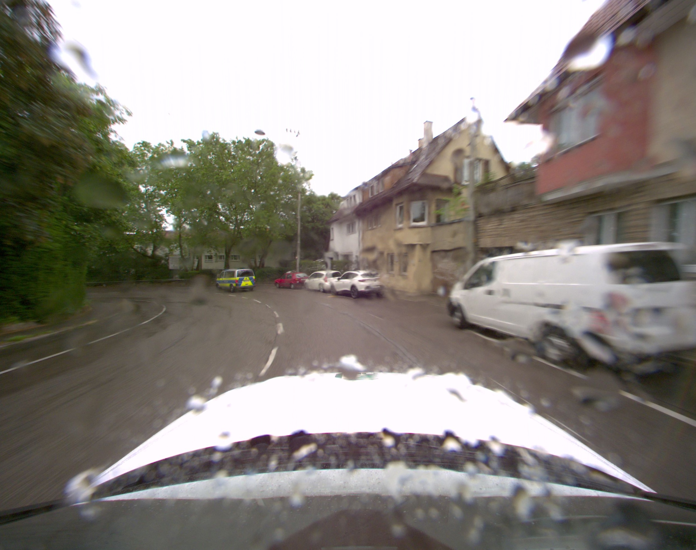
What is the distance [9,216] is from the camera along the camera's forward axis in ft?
24.5

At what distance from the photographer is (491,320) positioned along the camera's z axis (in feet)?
18.1

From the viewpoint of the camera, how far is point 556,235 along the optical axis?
8.12 m

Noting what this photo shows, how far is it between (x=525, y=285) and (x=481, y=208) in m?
7.72

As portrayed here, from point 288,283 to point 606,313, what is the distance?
833 inches

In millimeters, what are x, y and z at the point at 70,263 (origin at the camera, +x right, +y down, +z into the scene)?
(-11469, -415, 10579)

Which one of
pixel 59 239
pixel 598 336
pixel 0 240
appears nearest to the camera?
pixel 598 336

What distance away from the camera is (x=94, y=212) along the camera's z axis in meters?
12.7

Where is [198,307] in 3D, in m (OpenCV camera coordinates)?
(-8.48, 1.87, 14.34)

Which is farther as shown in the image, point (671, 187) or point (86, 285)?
point (86, 285)

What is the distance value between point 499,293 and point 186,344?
23.5 ft

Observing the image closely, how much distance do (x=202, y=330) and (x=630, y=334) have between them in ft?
30.5

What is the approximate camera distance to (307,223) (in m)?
33.5

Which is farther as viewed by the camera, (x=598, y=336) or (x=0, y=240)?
(x=0, y=240)

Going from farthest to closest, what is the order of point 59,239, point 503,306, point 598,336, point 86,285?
point 86,285 → point 59,239 → point 503,306 → point 598,336

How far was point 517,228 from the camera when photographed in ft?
31.1

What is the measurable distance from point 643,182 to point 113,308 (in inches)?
889

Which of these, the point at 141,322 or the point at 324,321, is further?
the point at 141,322

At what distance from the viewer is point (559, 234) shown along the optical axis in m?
8.00

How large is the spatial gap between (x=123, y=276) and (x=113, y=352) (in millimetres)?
40608

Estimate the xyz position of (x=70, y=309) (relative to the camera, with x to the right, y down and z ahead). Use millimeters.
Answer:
(-11688, 1467, 10775)

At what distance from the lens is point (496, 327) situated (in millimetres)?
5388

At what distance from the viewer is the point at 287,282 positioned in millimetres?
22644
